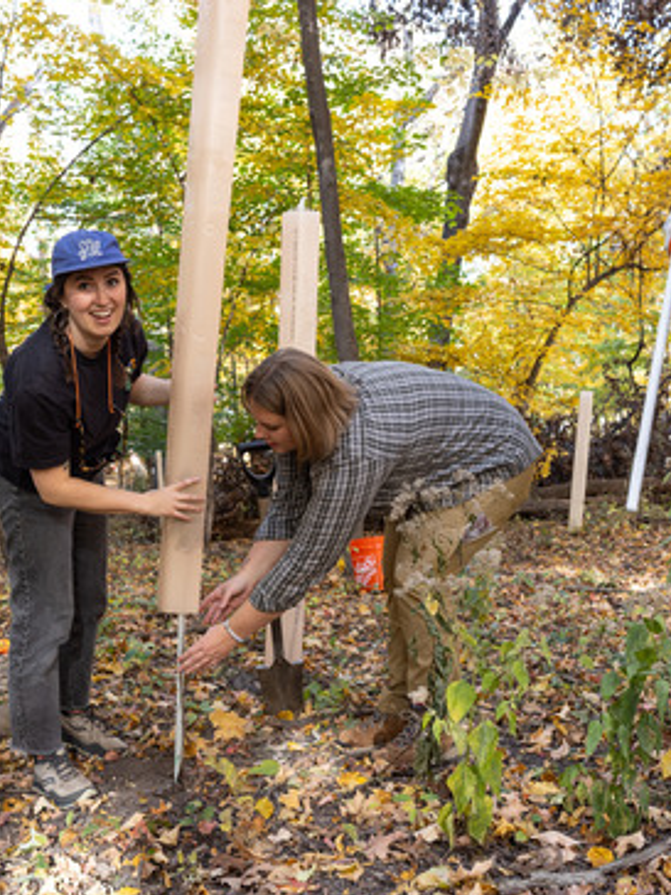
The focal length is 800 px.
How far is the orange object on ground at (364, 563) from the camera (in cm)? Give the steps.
Endpoints: (365, 536), (365, 591)
Real size ≈ 25.0 cm
Size in the image = 591 - 536 = 55 px
Distance = focal length · real size / size in the image = 800 · 25.0 / 55 = 363.6 cm
